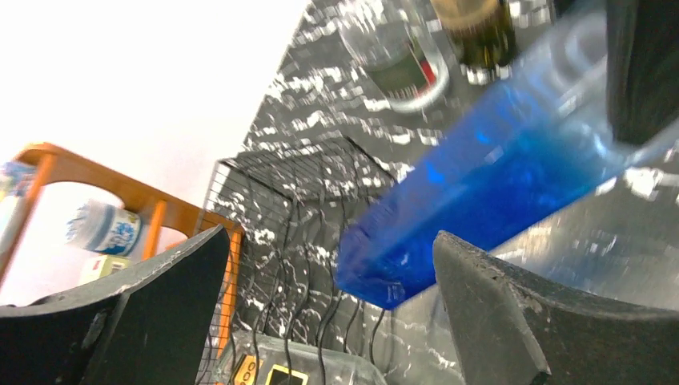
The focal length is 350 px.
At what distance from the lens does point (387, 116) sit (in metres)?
0.511

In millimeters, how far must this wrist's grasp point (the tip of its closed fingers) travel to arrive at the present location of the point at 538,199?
118

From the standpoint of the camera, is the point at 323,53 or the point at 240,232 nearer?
the point at 240,232

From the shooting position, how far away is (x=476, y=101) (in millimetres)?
436

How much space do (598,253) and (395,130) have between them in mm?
278

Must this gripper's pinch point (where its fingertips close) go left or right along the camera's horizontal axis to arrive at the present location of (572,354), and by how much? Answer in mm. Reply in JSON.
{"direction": "right", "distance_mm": 45}

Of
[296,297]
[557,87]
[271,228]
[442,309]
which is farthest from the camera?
[271,228]

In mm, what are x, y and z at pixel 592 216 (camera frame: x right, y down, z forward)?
(241, 19, 319)

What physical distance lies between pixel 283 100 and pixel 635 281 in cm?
59.3

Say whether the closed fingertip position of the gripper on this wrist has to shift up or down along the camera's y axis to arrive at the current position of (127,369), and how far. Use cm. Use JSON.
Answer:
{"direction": "down", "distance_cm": 2.3}

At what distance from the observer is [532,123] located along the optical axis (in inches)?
6.48

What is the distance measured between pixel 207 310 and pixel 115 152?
55.7 centimetres

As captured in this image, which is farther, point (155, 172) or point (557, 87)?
point (155, 172)

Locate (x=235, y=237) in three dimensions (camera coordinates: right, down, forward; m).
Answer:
(-0.161, 0.067, 0.568)

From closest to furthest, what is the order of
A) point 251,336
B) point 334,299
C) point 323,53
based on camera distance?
point 251,336
point 334,299
point 323,53

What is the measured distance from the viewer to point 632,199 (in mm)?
306

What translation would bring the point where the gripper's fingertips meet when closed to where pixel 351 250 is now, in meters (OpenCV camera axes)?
(0.017, 0.026, 0.132)

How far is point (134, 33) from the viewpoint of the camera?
0.567 m

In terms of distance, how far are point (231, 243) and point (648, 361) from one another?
21.68 inches

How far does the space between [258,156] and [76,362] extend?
0.608 meters

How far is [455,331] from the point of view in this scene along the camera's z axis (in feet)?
0.402

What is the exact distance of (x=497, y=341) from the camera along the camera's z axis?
9.1cm

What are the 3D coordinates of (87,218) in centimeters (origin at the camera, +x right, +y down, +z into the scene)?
(-30.5, 2.8, 42.6)

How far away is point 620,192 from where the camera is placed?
12.34 inches

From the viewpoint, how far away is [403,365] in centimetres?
36.2

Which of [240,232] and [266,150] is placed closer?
[240,232]

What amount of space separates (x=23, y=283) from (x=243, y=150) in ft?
1.300
